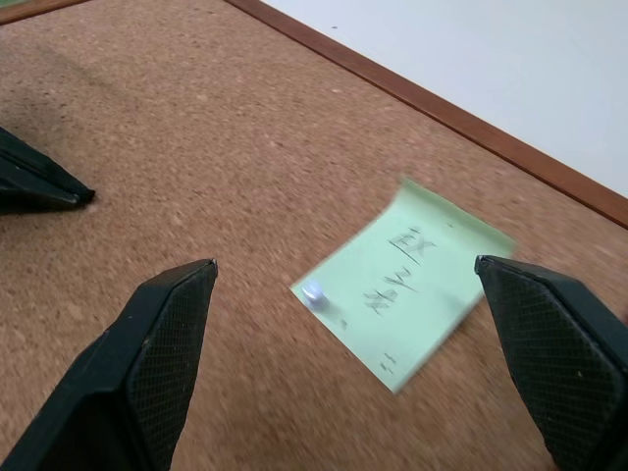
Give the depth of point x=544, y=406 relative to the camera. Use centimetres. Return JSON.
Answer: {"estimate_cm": 7.5}
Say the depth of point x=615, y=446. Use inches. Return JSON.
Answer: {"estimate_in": 2.3}
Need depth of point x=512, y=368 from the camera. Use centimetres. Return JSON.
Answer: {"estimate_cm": 8.7}
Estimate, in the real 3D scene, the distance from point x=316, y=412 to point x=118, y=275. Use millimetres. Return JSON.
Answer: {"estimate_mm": 87}
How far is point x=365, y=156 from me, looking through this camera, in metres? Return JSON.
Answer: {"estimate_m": 0.190}
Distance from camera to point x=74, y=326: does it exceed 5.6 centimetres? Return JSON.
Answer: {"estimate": true}
